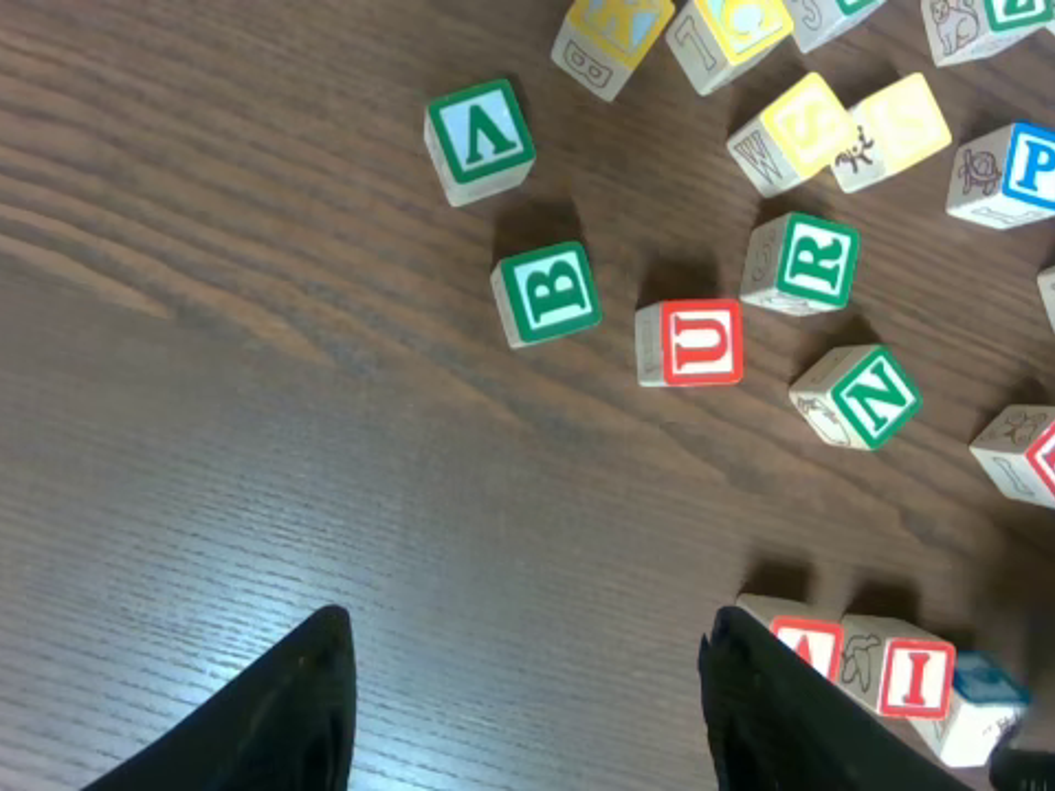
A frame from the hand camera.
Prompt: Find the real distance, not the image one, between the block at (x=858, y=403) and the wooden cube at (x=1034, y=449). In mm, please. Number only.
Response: 78

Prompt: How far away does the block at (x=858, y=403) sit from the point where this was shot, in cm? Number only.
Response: 26.4

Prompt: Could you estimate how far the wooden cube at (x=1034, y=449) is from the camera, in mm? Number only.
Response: 276

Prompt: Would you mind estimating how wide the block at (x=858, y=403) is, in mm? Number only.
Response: 40

